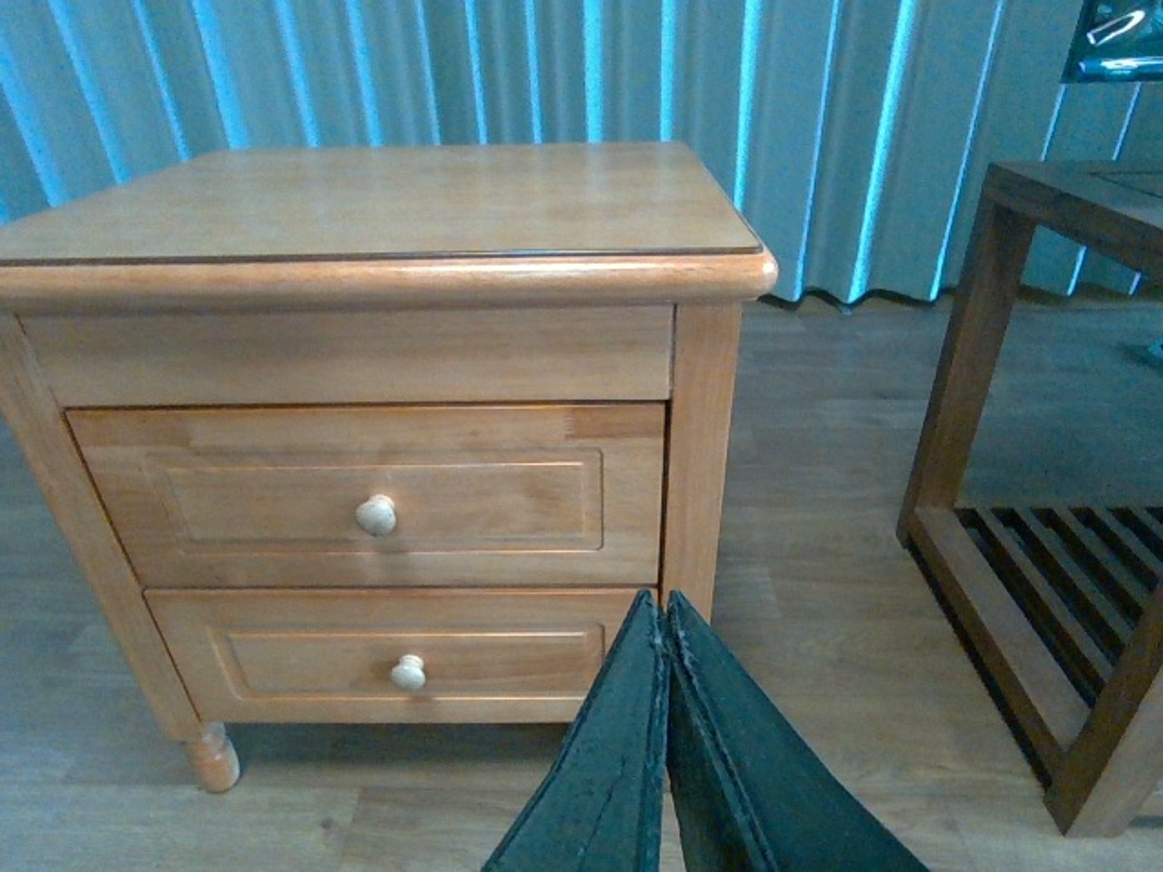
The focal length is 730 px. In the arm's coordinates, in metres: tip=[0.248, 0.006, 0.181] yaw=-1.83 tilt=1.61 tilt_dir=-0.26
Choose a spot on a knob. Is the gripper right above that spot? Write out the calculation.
Knob: pixel (373, 513)
Spot straight below the gripper: below the picture
Gap right in the picture ~ -0.147 m
Gap up in the picture ~ 0.302 m
Picture right, in the arm's axes = (cos(yaw), sin(yaw)) = (cos(-1.83), sin(-1.83)) = (-0.256, -0.967)
Picture up, in the arm's axes = (-sin(yaw), cos(yaw)) = (0.967, -0.256)
Move = gap right * picture right + gap up * picture up = -0.147 * (-0.256, -0.967) + 0.302 * (0.967, -0.256) = (0.330, 0.065) m
New position = tip + move = (0.248, 0.006) + (0.330, 0.065) = (0.578, 0.071) m
Distance to move = sqrt(0.330**2 + 0.065**2) = 0.336 m
Lined up (within 0.02 m)? 0.336 >= 0.02, so no
